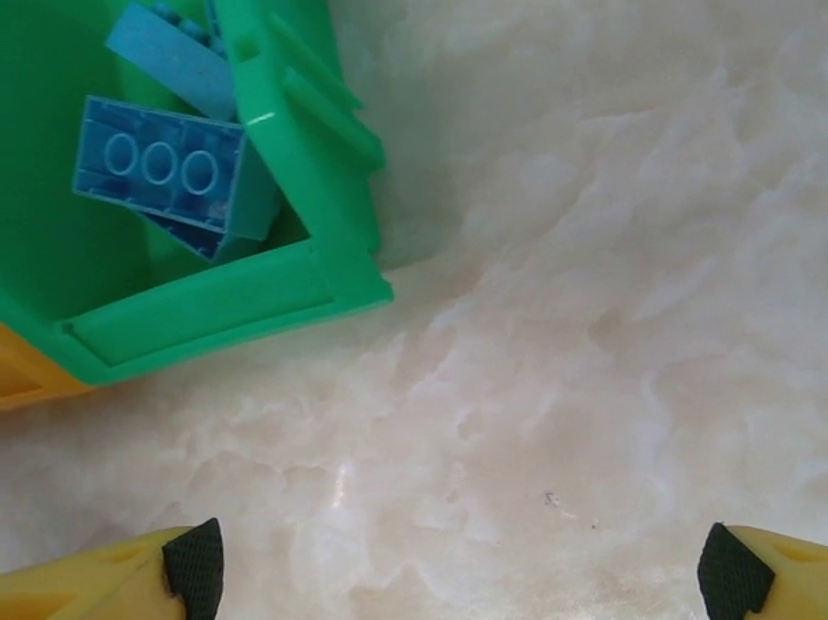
1. I need to know whether the green bin near <228, 302> is less than 60 millimetres from the hand's fingertips. (yes/no)
No.
